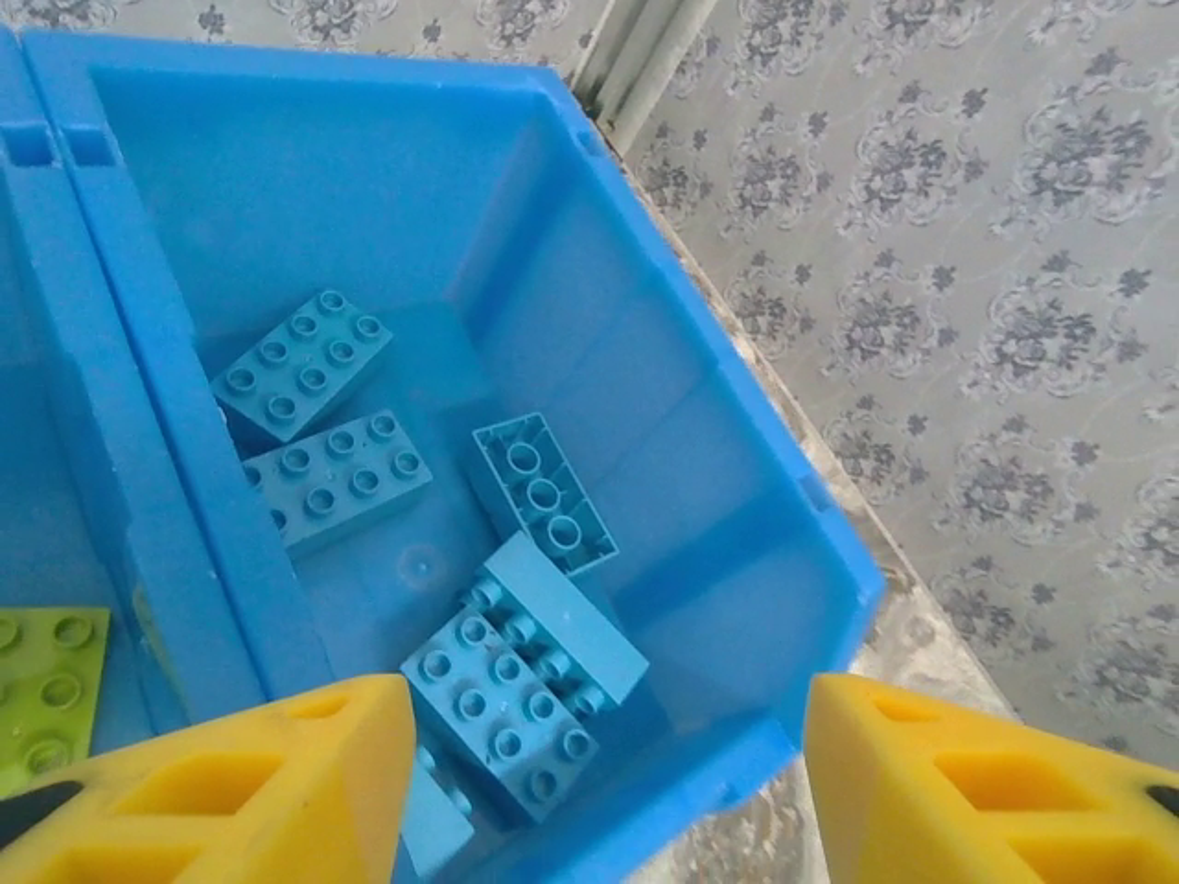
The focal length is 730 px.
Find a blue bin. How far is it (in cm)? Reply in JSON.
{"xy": [452, 194], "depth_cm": 25.9}
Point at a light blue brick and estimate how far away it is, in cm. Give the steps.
Location: (549, 625)
Opposite edges: (486, 561), (623, 697)
Size in the image = √((623 − 486)² + (697 − 561)²) = 193 px
Physical size ≈ 6.3 cm
Distance from the camera = focal length × physical size ÷ size in the image = 730 × 6.3 ÷ 193 = 23.8 cm
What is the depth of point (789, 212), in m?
0.449
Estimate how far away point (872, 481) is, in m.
0.461
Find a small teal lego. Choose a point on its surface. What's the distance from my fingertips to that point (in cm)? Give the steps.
Where the fingertips would meet: pixel (608, 715), depth ≈ 9.3 cm
Small teal lego: pixel (314, 360), depth ≈ 25.6 cm
Forward = object depth − fingertip depth = 25.6 − 9.3 = 16.3 cm
Right of the fingertips ≈ -10.2 cm
Down from the fingertips ≈ -6.5 cm
Straight-line distance = √(forward² + right² + down²) = √(16.3² + (-10.2)² + (-6.5)²) = 20.3 cm
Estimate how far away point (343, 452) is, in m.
0.239
